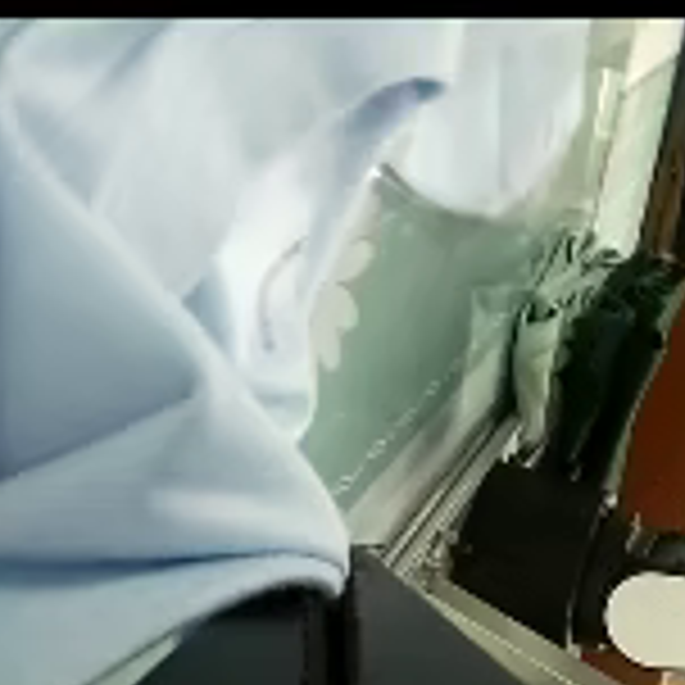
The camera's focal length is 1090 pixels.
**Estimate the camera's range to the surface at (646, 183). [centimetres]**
98.7 cm

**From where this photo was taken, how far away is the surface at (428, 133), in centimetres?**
43.1 cm

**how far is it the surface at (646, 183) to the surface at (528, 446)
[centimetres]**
39.7 cm

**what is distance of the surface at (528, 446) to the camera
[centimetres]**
68.5 cm

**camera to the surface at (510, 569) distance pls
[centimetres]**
59.2 cm

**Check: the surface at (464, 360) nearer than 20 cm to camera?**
Nope

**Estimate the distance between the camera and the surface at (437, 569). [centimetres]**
57.4 cm

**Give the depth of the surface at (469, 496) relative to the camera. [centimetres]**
60.8 cm

